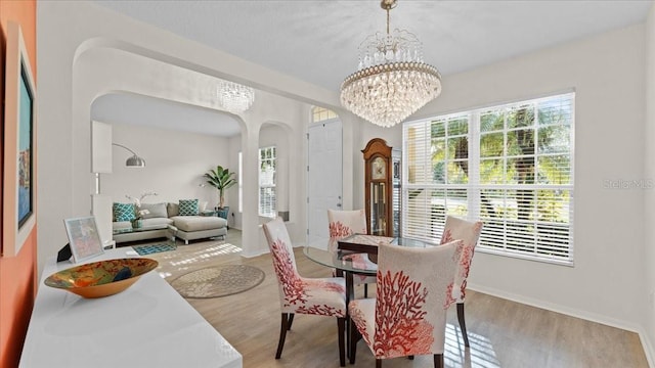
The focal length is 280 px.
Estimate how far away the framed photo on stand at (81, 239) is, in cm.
175.6
